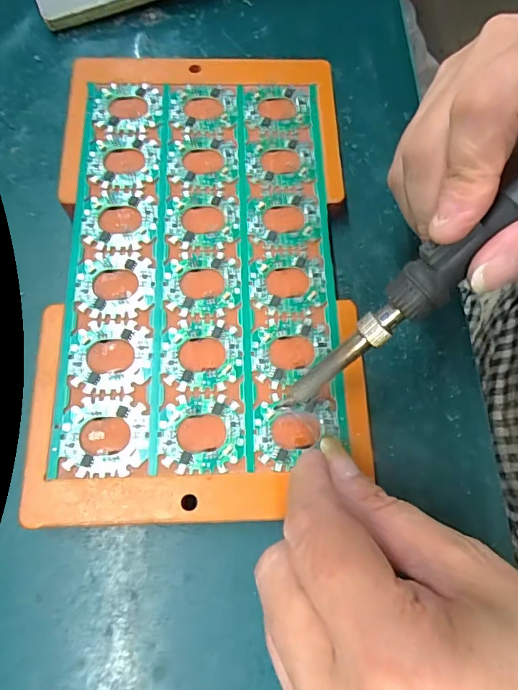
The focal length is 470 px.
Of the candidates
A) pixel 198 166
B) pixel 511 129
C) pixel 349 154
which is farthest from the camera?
pixel 349 154

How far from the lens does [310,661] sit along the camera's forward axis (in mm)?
118

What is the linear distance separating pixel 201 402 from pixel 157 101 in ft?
0.536

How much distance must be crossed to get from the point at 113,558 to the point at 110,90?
23.0cm

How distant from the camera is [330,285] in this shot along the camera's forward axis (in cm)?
21.6

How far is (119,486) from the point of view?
0.184m

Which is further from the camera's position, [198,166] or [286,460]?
[198,166]

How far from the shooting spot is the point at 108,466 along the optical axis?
0.187 meters

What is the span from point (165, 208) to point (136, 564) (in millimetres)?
159

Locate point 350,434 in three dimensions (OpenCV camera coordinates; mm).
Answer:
(38, 37, 195)

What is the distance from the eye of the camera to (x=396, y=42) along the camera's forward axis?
0.288 meters

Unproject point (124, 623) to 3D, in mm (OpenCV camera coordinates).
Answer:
(-53, 109, 183)

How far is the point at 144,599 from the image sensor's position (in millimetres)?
186

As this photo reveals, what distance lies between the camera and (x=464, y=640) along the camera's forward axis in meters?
0.107

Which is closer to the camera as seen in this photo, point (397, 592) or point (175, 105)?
point (397, 592)

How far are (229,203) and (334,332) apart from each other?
0.082m

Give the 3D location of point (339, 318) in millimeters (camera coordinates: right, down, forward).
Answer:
(37, -12, 211)

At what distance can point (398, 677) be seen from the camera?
0.099m

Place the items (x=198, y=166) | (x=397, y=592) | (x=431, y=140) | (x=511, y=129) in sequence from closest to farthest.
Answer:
(x=397, y=592) < (x=511, y=129) < (x=431, y=140) < (x=198, y=166)

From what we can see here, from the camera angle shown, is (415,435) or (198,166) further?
(198,166)

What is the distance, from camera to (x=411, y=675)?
99 millimetres

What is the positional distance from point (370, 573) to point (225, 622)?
0.095m
